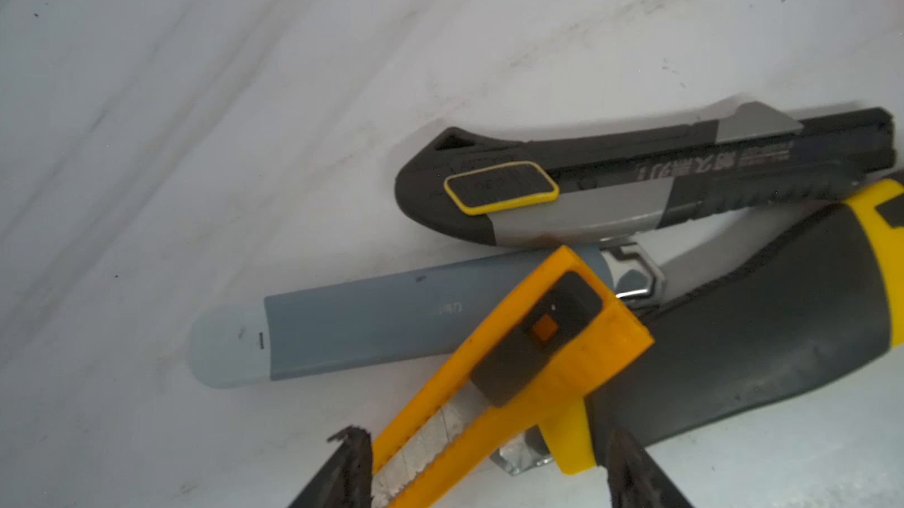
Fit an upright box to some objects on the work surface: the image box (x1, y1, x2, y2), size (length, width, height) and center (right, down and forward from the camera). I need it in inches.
- black gray utility knife: [395, 102, 895, 247]; [6.0, 1.5, 0.8]; [2.3, -0.9, 4.5] in

